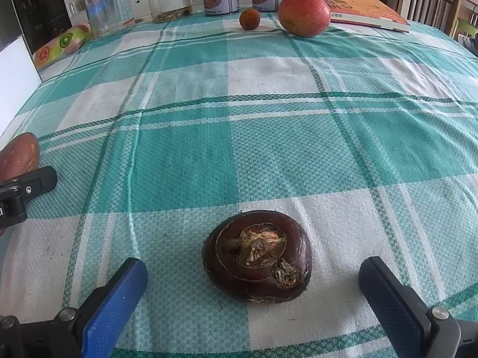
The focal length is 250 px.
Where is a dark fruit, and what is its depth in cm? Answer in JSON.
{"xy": [257, 255], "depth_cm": 9.4}
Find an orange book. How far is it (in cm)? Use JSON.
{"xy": [353, 10], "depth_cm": 31.9}
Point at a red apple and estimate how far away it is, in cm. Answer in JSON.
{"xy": [303, 14], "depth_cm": 24.4}
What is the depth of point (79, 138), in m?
0.18
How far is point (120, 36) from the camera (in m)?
0.35
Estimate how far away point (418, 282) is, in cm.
10.1
